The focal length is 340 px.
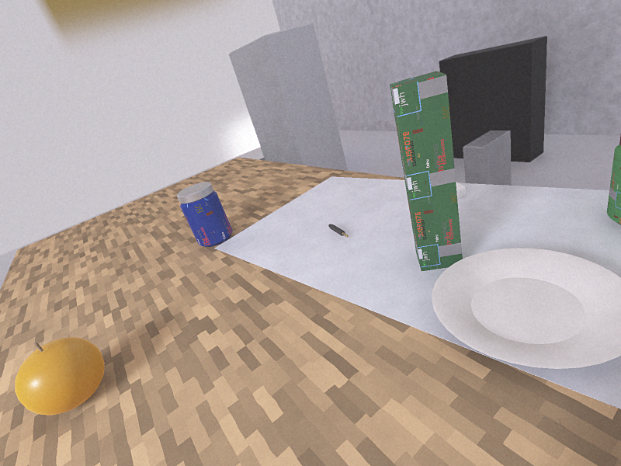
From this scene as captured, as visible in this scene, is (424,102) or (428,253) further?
(428,253)

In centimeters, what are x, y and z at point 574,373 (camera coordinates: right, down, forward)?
(18.1, 9.6, 23.3)

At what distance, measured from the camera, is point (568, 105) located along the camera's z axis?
2258 mm

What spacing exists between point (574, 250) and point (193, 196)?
0.502 meters

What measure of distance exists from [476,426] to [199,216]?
0.471 meters

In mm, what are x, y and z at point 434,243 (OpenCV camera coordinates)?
(129, 11, 356)

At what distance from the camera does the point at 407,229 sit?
0.462 meters

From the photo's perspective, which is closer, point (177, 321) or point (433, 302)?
point (433, 302)

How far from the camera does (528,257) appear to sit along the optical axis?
0.328 metres

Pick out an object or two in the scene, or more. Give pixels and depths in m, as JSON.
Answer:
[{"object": "jar", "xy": [205, 214], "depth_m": 0.561}, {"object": "box", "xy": [428, 167], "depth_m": 0.319}, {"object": "plate", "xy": [532, 307], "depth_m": 0.286}]

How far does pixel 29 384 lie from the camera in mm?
301

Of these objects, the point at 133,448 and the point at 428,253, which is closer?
the point at 133,448

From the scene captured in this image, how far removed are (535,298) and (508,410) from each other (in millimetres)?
112

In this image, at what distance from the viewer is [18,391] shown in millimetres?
305

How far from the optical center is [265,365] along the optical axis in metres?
0.317

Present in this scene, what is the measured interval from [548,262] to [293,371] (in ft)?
0.837

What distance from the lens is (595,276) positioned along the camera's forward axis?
285 mm

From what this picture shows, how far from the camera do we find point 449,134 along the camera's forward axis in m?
0.303
